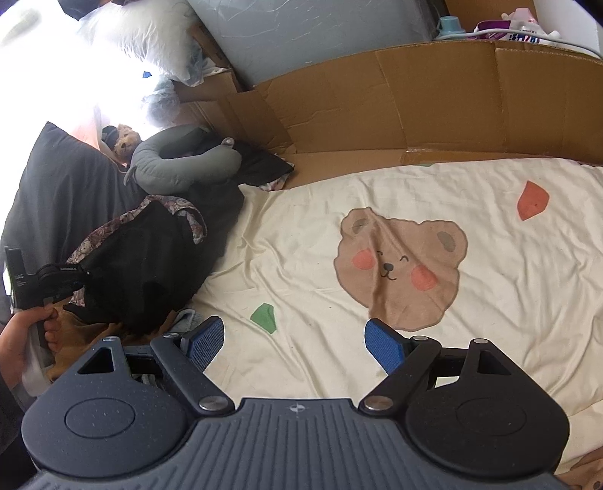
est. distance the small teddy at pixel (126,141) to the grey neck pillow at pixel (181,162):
23.7 centimetres
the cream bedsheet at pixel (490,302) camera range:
28.0 centimetres
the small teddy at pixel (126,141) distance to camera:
61.4 centimetres
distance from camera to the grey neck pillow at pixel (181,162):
56.1 centimetres
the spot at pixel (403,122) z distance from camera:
48.5 centimetres
